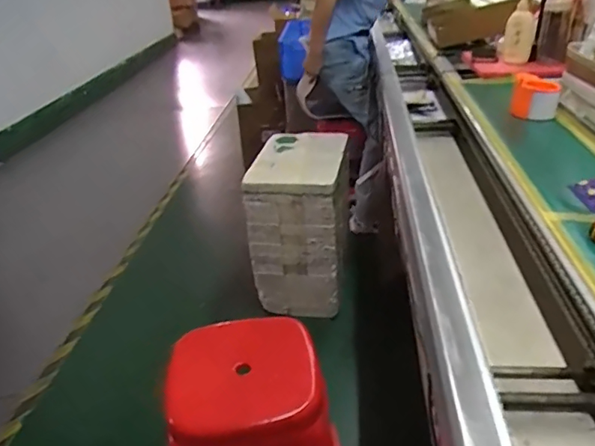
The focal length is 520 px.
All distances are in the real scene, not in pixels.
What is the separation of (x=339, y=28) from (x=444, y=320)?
4.959 feet

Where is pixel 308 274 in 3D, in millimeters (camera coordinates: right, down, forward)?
(34, 160, 1627)

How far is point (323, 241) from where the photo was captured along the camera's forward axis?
158.0cm

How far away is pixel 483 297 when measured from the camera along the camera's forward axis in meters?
0.791

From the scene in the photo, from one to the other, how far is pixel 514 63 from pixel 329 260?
0.780 metres

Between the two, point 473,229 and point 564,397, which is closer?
point 564,397

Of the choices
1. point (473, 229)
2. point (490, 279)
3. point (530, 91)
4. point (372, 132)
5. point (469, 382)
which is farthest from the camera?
point (372, 132)

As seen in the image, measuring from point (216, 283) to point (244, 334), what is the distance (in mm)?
1148

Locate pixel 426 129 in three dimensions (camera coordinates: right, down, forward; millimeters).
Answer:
(337, -245, 1371)

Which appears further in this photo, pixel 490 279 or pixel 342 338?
pixel 342 338

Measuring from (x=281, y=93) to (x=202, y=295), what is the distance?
1.064 metres

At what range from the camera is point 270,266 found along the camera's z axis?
166.5 centimetres

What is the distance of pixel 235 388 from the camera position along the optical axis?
0.937m

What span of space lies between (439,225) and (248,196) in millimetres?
851

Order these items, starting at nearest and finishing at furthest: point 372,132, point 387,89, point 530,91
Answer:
point 530,91
point 387,89
point 372,132

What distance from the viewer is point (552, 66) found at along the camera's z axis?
144.8cm

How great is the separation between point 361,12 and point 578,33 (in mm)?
758

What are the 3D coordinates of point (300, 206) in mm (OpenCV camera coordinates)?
(8, -49, 1514)

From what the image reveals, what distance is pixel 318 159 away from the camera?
1.728 m

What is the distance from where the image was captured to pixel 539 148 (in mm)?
1158

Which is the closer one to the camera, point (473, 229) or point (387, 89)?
point (473, 229)

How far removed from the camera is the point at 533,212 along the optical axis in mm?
795

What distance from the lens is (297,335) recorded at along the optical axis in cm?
100.5
